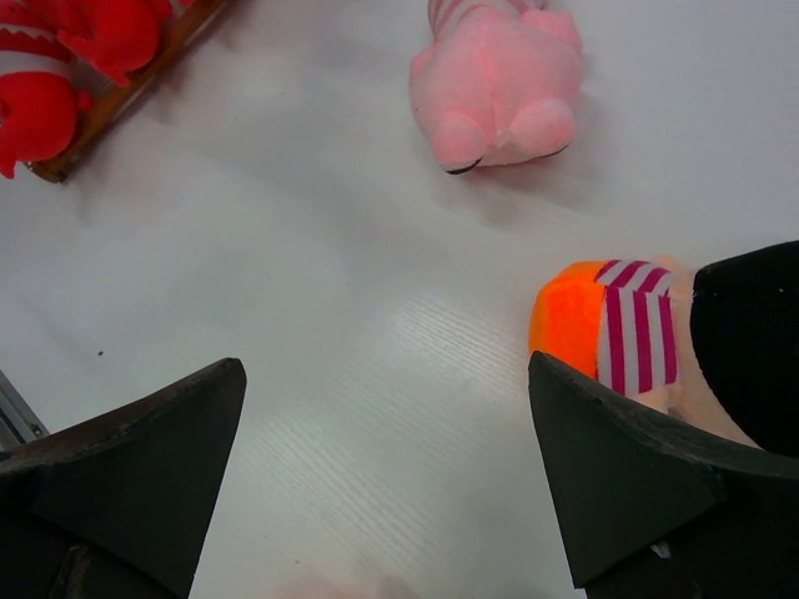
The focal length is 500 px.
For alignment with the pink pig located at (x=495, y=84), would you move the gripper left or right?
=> right
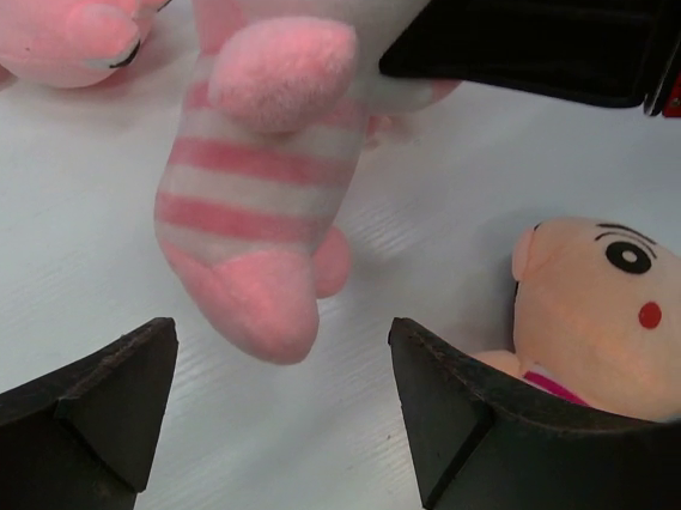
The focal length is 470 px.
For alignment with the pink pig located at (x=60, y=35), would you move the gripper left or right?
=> left
